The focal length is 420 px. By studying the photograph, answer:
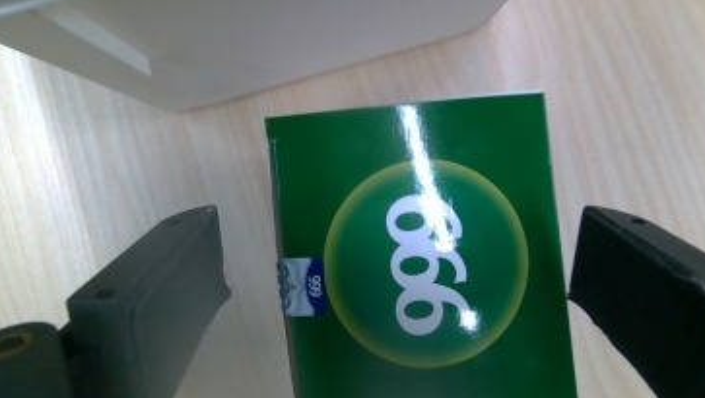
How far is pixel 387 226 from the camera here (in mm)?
112

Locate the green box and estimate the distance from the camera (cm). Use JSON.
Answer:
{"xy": [420, 266], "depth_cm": 11.2}

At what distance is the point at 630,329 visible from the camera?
0.079 meters

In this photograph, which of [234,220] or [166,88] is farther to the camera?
[234,220]

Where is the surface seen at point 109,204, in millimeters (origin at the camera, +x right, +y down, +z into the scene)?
(-107, 3, 188)

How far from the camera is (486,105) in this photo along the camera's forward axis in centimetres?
11.2

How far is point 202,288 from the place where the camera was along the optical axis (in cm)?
8.6

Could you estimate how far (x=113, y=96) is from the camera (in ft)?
0.618

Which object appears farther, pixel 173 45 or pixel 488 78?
pixel 488 78

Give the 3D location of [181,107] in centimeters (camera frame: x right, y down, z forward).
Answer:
(-7.0, -3.8, 17.5)

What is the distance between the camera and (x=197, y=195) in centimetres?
18.7

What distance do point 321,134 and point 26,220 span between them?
160 millimetres

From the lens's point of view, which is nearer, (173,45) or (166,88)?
(173,45)

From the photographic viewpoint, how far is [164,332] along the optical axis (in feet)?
0.234

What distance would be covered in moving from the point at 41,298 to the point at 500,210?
19.7 cm

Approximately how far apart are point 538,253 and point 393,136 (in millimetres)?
49

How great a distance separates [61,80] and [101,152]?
37 mm

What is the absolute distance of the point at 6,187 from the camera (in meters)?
0.190
